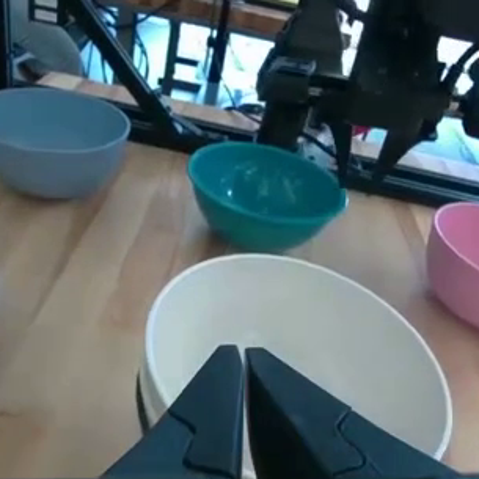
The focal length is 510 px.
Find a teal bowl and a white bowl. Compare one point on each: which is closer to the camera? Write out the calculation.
Teal bowl: at (267, 195), depth ≈ 53.7 cm
White bowl: at (267, 300), depth ≈ 30.2 cm
Comparison: 30.2 < 53.7
Closer: white bowl
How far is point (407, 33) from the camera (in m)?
0.358
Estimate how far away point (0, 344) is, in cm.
35.5
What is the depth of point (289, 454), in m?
0.076
